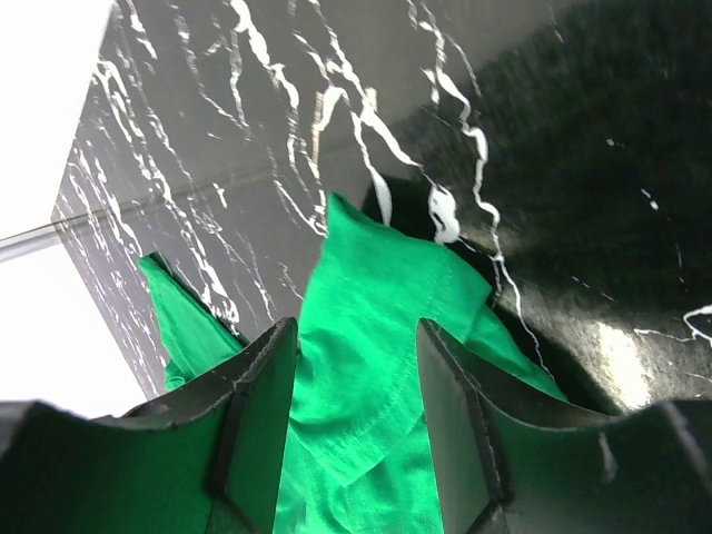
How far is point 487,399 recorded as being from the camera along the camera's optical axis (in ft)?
0.264

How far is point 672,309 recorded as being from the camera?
11.6 centimetres

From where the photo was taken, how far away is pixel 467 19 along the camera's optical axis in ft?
0.401

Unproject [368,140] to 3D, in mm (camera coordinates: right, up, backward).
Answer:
(3, 50, -166)

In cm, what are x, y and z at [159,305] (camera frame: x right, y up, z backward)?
(-20.4, -3.4, -44.2)

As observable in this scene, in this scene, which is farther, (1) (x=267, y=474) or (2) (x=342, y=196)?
(2) (x=342, y=196)

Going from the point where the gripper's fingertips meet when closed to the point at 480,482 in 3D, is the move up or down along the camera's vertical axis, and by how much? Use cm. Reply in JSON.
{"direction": "down", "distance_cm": 1.7}

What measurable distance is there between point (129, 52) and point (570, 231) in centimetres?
28.4

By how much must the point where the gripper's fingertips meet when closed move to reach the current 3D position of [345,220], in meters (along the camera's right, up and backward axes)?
(-0.004, 0.039, -0.019)

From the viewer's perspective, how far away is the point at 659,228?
0.110 meters

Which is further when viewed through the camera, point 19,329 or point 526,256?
point 19,329

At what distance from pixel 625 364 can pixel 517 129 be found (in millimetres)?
78

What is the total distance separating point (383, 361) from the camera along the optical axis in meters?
0.201

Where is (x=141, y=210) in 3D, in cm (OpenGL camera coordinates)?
(-19.0, 5.3, -37.7)

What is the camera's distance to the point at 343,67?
6.31 inches

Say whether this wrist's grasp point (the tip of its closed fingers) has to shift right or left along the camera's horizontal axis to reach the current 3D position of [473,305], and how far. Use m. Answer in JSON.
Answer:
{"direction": "right", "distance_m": 0.042}

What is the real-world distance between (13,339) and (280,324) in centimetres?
76.9

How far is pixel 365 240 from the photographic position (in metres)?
0.166

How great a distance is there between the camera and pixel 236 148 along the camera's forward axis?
0.232 m

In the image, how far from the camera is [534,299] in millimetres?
144

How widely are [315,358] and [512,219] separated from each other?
0.130 meters

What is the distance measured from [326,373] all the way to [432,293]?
89 millimetres

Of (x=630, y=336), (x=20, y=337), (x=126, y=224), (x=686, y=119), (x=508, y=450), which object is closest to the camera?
(x=508, y=450)

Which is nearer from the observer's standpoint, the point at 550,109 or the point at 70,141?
the point at 550,109

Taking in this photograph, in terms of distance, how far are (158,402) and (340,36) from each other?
0.135 meters

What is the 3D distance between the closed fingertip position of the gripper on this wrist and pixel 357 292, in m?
0.037

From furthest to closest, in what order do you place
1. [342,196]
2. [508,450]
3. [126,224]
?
[126,224], [342,196], [508,450]
